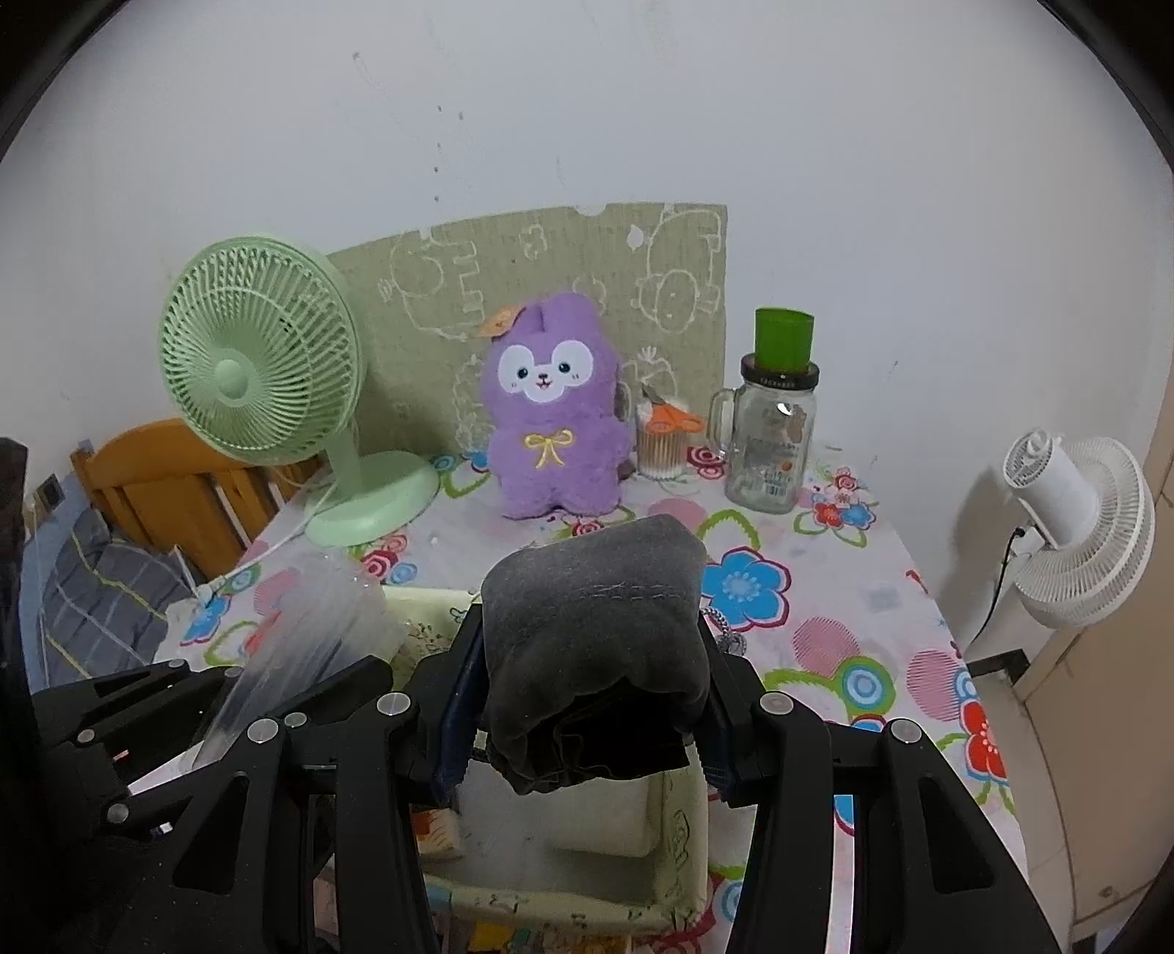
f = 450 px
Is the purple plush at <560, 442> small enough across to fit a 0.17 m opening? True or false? True.
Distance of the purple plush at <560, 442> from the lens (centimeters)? Approximately 40.3 cm.
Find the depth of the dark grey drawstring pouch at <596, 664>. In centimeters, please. Approximately 7.7 cm.
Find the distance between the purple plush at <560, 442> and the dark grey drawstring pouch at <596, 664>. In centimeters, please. Approximately 33.7 cm.
